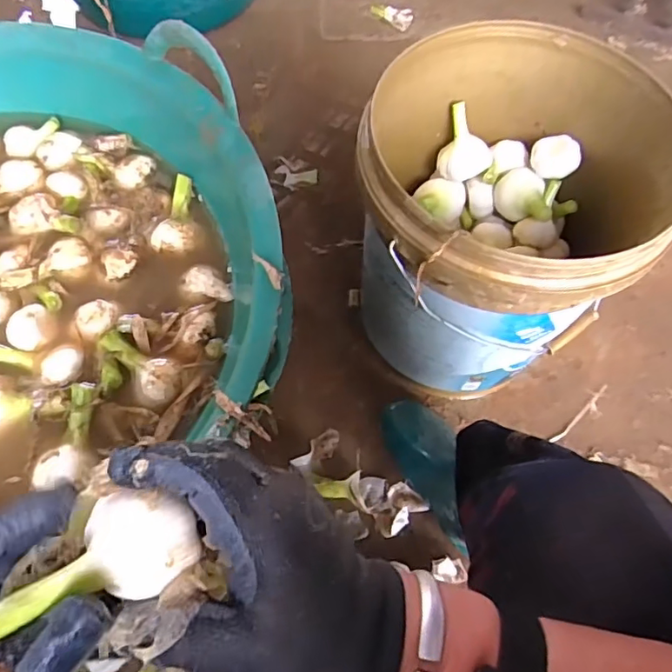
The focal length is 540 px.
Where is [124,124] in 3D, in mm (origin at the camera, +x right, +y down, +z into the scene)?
(-230, -230, 589)

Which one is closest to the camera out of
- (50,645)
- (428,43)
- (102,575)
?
(50,645)

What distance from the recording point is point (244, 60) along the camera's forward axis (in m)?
1.083

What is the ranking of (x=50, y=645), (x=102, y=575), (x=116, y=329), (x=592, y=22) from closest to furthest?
(x=50, y=645), (x=102, y=575), (x=116, y=329), (x=592, y=22)

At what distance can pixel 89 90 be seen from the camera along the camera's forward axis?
1.887ft

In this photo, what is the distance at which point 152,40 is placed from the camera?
0.513 m

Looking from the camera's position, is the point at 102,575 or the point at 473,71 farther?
the point at 473,71

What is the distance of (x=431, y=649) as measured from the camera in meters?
0.226

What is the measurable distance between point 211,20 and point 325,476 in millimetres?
952

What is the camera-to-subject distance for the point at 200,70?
0.509 metres

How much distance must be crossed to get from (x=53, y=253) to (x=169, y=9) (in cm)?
74.5

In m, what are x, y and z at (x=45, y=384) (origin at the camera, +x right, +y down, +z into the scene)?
(-0.248, 0.042, 0.465)

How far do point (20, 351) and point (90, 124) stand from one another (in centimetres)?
27.8

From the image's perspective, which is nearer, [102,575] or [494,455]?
[102,575]

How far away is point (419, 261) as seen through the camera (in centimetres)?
49.7

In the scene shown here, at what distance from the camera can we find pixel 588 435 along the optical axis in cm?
83.1

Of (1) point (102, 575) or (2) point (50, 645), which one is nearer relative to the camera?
(2) point (50, 645)

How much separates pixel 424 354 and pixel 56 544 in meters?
0.523

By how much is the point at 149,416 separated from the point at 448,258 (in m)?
0.289

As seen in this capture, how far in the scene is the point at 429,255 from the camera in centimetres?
47.9

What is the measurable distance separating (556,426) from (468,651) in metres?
0.679

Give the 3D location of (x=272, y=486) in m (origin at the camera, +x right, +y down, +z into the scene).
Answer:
(-0.027, 0.063, 0.229)

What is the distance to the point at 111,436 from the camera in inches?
17.87
